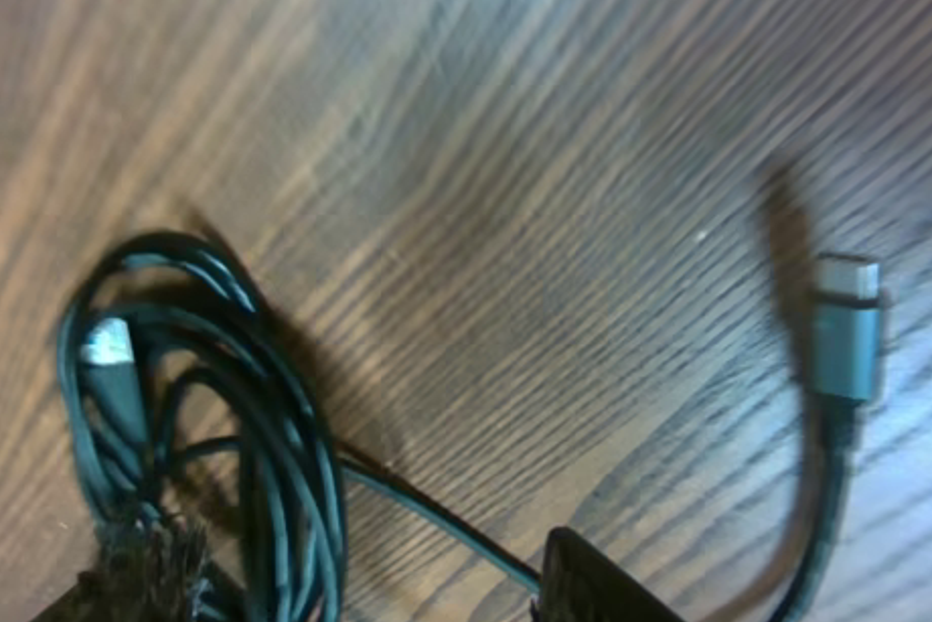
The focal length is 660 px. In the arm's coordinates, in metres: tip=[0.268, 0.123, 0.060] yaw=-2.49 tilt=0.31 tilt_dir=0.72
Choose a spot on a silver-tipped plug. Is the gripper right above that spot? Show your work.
Silver-tipped plug: at (847, 331)
Spot straight below the gripper: (466, 343)
Gap right in the picture ≈ 0.068 m
Gap up in the picture ≈ 0.023 m
Picture right, in the arm's axes = (cos(yaw), sin(yaw)) = (cos(-2.49), sin(-2.49)) = (-0.795, -0.606)
Picture up, in the arm's axes = (-sin(yaw), cos(yaw)) = (0.606, -0.795)
Move = gap right * picture right + gap up * picture up = 0.068 * (-0.795, -0.606) + 0.023 * (0.606, -0.795) = (-0.040, -0.059) m
Goal = tip + move = (0.268, 0.123) + (-0.040, -0.059) = (0.228, 0.064) m
Length of the move = sqrt((-0.040)^2 + (-0.059)^2) = 0.071 m
Lined up (within 0.02 m)? 0.071 >= 0.02, so no
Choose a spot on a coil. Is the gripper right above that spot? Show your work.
Coil: at (240, 422)
Spot straight below the gripper: (466, 343)
Gap right in the picture ≈ -0.055 m
Gap up in the picture ≈ -0.026 m
Picture right, in the arm's axes = (cos(yaw), sin(yaw)) = (cos(-2.49), sin(-2.49)) = (-0.795, -0.606)
Picture up, in the arm's axes = (-sin(yaw), cos(yaw)) = (0.606, -0.795)
Move = gap right * picture right + gap up * picture up = -0.055 * (-0.795, -0.606) + (-0.026) * (0.606, -0.795) = (0.028, 0.054) m
Goal = tip + move = (0.268, 0.123) + (0.028, 0.054) = (0.296, 0.177) m
Length of the move = sqrt(0.028^2 + 0.054^2) = 0.061 m
Lined up (within 0.02 m)? 0.061 >= 0.02, so no
